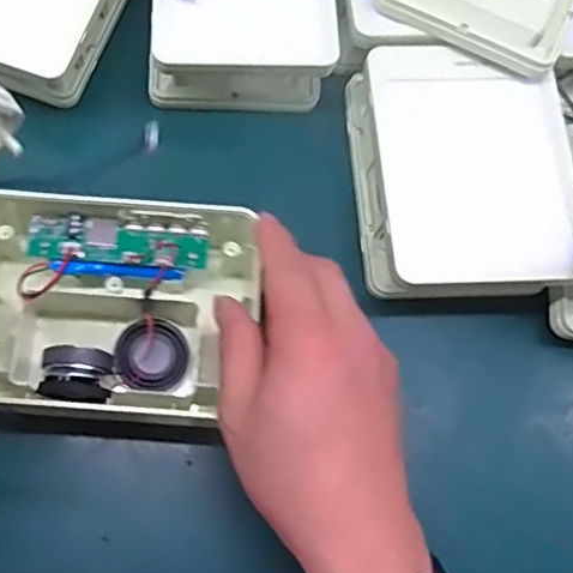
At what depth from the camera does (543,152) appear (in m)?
0.387

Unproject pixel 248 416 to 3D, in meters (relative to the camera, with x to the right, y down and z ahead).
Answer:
(-0.016, 0.054, 0.276)

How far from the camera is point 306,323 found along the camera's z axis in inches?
10.93

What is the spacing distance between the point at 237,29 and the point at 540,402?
25.8cm

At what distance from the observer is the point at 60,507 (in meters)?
0.322

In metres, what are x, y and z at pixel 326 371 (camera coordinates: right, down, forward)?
(0.015, 0.033, 0.268)

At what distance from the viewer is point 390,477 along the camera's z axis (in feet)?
0.909

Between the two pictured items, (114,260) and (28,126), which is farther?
(28,126)

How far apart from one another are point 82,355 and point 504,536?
0.756 ft

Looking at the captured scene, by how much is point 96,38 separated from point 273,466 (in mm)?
272

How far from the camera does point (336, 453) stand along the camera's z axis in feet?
0.855

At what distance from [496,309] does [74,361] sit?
0.755 ft

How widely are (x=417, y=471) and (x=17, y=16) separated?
35.4 centimetres

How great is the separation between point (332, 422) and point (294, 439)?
1.6 cm

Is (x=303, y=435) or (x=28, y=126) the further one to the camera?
(x=28, y=126)

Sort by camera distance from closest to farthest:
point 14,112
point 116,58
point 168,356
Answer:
point 14,112
point 168,356
point 116,58

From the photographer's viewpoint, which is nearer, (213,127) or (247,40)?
(247,40)

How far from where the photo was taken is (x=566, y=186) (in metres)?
0.381

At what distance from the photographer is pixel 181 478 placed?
0.338 m

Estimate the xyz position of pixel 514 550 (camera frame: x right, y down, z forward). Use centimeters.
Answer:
(11.2, 13.3, 35.4)

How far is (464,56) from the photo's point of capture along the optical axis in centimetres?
39.3

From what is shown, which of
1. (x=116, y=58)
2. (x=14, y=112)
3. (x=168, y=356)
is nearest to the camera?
(x=14, y=112)

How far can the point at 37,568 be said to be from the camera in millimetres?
310
